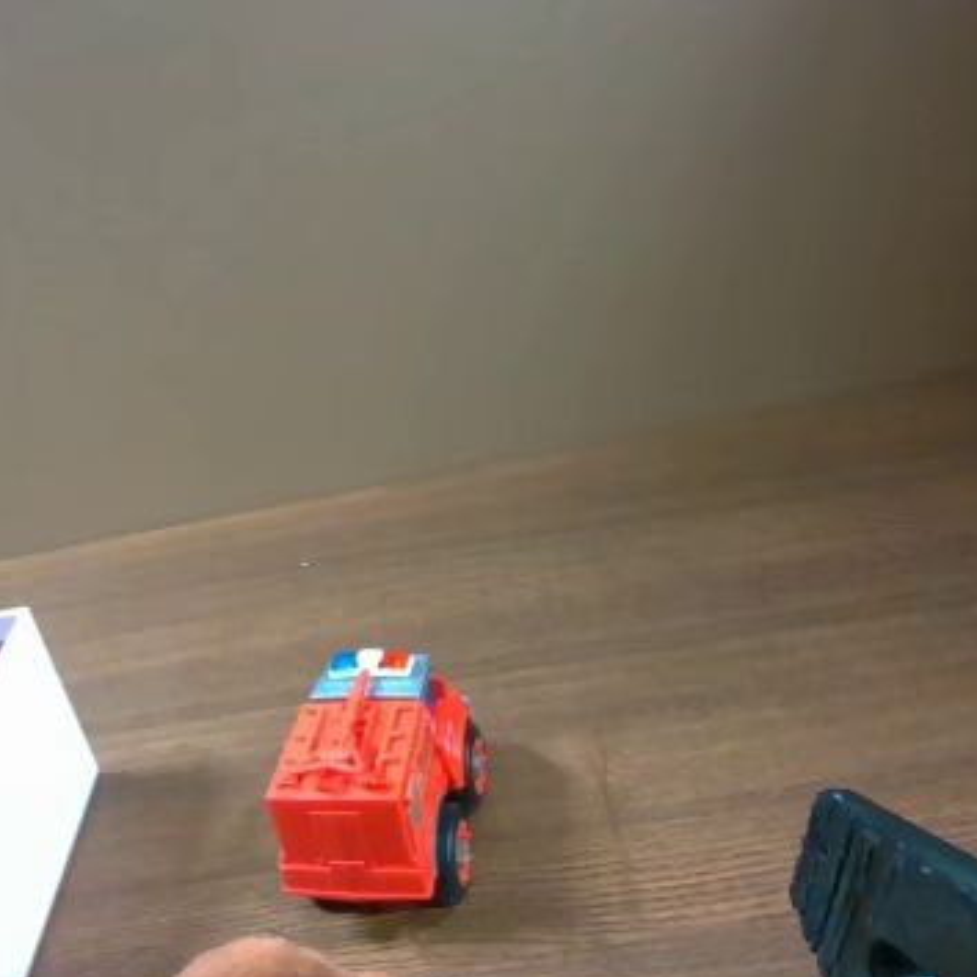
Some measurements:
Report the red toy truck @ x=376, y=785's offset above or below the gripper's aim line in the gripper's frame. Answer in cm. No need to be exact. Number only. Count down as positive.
13
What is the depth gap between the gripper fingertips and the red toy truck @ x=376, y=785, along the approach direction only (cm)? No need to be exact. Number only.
14
